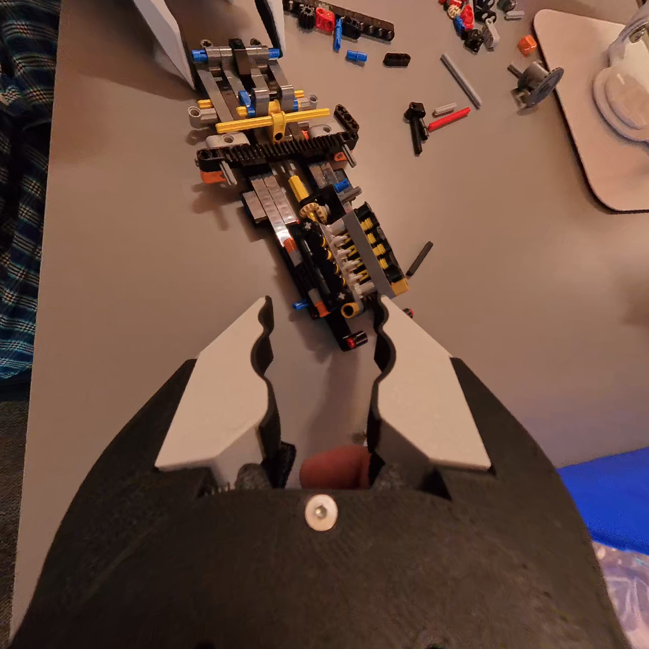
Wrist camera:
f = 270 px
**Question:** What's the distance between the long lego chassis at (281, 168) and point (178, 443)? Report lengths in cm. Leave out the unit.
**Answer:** 17.2

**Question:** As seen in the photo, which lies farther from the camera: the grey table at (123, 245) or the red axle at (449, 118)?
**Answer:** red axle

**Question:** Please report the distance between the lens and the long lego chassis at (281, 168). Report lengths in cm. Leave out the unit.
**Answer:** 17.7

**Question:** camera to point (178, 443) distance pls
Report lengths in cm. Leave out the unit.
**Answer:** 6.5

